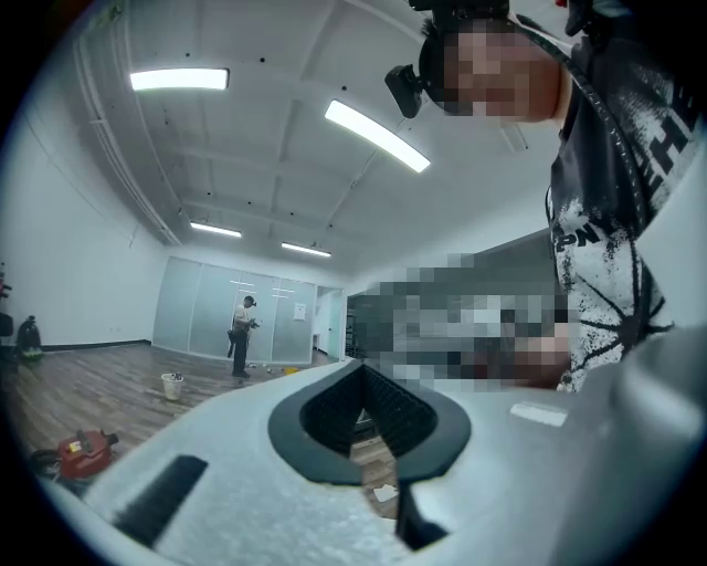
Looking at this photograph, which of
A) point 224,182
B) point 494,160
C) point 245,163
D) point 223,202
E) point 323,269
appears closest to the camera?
point 494,160

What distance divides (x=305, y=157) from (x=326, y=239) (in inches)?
104.83

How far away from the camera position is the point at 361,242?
514.9cm

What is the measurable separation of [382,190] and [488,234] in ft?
7.354

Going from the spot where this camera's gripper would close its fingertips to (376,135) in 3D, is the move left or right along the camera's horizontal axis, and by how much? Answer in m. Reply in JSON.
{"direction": "right", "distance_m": 0.162}

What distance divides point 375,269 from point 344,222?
1.558 meters

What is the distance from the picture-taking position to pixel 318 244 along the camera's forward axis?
540.4 centimetres

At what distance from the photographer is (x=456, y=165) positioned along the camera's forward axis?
2.411 metres

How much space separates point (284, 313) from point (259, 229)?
2.643 m

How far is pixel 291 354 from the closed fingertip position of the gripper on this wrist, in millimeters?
5247

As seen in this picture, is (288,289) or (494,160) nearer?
(494,160)

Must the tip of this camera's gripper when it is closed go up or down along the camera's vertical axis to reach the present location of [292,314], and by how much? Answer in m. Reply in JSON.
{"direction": "down", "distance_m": 1.014}

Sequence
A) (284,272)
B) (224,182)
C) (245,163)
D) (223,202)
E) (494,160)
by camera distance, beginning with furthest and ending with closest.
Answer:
(284,272)
(223,202)
(224,182)
(245,163)
(494,160)

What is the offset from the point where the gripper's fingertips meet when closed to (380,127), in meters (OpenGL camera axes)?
(0.199, 1.514, -1.168)

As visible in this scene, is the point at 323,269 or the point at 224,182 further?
the point at 323,269

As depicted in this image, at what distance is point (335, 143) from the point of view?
2344 millimetres

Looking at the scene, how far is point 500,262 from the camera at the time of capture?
11.904ft

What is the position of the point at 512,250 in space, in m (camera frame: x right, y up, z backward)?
(4.027, 0.757, -3.462)

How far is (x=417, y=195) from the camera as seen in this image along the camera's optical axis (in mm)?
3293

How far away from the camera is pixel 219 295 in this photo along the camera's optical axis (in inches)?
148.56

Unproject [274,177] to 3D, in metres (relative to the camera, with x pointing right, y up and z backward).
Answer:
(-1.705, 2.056, -2.863)

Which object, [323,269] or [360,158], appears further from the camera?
[323,269]

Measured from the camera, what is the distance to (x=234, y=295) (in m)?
4.005

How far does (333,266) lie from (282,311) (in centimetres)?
227.5

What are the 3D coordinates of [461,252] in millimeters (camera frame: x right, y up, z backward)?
(1633, 424, -2419)

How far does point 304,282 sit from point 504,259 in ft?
19.205

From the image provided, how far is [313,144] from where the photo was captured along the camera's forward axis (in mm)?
2348
